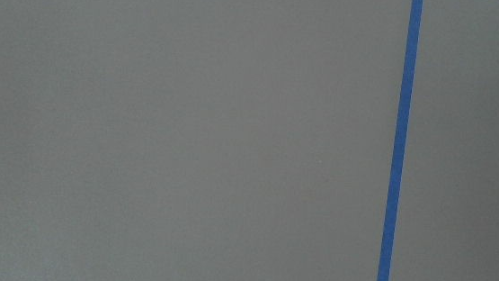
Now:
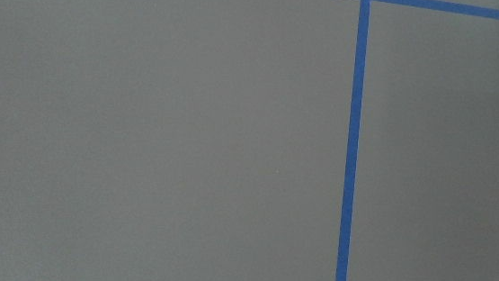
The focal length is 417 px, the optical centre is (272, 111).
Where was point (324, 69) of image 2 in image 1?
[372, 55]
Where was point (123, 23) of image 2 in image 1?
[164, 0]
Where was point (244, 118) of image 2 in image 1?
[286, 104]
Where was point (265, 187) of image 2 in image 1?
[307, 177]
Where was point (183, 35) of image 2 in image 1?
[226, 14]
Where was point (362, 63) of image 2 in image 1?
[414, 49]
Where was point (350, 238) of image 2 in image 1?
[394, 234]
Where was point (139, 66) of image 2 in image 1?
[179, 45]
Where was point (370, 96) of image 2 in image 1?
[421, 85]
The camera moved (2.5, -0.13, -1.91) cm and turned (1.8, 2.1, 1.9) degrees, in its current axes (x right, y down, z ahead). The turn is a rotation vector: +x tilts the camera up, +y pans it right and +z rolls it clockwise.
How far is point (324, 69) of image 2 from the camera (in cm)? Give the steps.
In image 1: (372, 55)
Lens distortion: small
With the camera's turn undone = (372, 55) rotated by (-1.8, -2.1, -1.9) degrees = (354, 66)
Parallax in x = 354 - 324 = 30 px
Pixels from centre = 354 - 272 = 82 px
Depth = (focal length * move right - pixels from centre * move ahead) / parallax = (417 * 2.5 - 82 * (-1.91)) / 30 = (1042.5 - (-156.62)) / 30 = 1199.12 / 30 = 40.0 cm
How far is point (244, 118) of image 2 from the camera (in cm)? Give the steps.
In image 1: (286, 104)
Lens distortion: small
With the camera's turn undone = (286, 104) rotated by (-1.8, -2.1, -1.9) degrees = (271, 117)
Parallax in x = 271 - 244 = 27 px
Pixels from centre = 271 - 272 = -1 px
Depth = (focal length * move right - pixels from centre * move ahead) / parallax = (417 * 2.5 - (-1) * (-1.91)) / 27 = (1042.5 - 1.91) / 27 = 1040.59 / 27 = 38.5 cm
